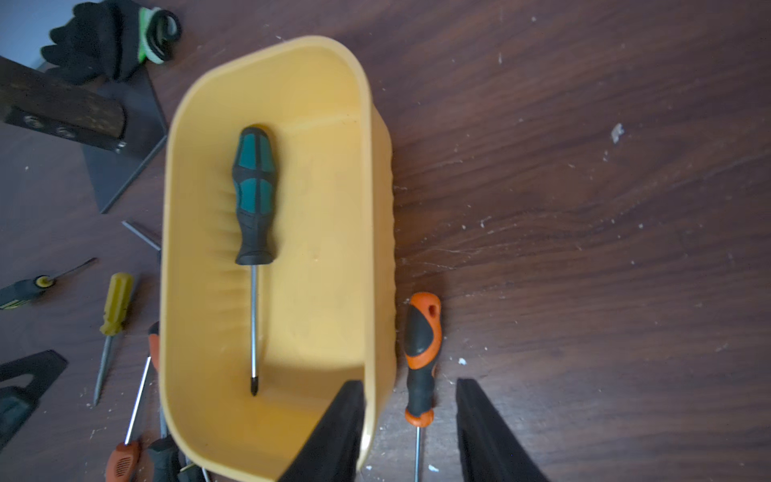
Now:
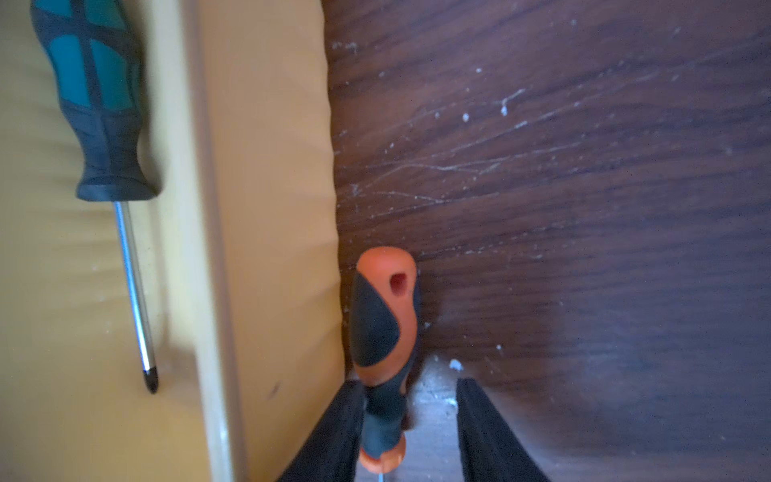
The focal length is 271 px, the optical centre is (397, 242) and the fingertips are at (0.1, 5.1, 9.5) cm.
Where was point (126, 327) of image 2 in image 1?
[239, 347]
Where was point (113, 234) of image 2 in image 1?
[246, 284]
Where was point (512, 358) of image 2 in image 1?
[493, 354]
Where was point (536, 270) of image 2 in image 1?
[502, 304]
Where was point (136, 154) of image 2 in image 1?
[266, 237]
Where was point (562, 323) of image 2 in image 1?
[518, 333]
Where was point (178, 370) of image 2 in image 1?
[268, 379]
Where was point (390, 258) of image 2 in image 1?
[428, 297]
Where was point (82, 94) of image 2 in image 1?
[251, 206]
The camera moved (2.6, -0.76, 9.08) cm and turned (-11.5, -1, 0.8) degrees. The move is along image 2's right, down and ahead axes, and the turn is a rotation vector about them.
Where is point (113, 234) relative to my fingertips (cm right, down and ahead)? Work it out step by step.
In image 1: (246, 284)
Lens distortion: small
Without the rotation = (246, 284) rotated by (11.5, 1, -0.8) degrees = (254, 231)
Parallax in x = 254 - 113 = 141 px
Pixels from centre = 254 - 397 = -143 px
Depth = (focal length * move right - pixels from centre * move ahead) / parallax = (271 * 2.6 - (-143) * 9.08) / 141 = (704.6 - (-1298.44)) / 141 = 2003.04 / 141 = 14.2 cm
Right of the camera = (x - centre x) * depth / focal length = (113 - 397) * 14.2 / 271 = -14.9 cm
Down from the camera = (y - centre y) * depth / focal length = (234 - 242) * 14.2 / 271 = -0.4 cm
From the fingertips = (right, down, depth) - fingertips = (-14.9, -0.4, 14.2) - (0.1, 5.1, 9.5) = (-15.0, -5.5, 4.7) cm
Between the fingers? no
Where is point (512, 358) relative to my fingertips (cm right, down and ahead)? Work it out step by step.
In image 1: (493, 354)
Lens distortion: small
Without the rotation = (493, 354) rotated by (11.5, 1, -0.8) degrees = (494, 294)
Parallax in y = 294 - 358 = -64 px
Pixels from centre = 294 - 242 = 52 px
Depth = (focal length * move down - pixels from centre * move ahead) / parallax = (271 * (-0.76) - 52 * 9.08) / (-64) = (-205.96 - 472.16) / (-64) = -678.12 / (-64) = 10.6 cm
Right of the camera ~ 4.5 cm
Down from the camera ~ 4.2 cm
From the fingertips = (right, down, depth) - fingertips = (4.5, 4.2, 10.6) - (0.1, 5.1, 9.5) = (4.4, -0.9, 1.1) cm
Between the fingers? maybe
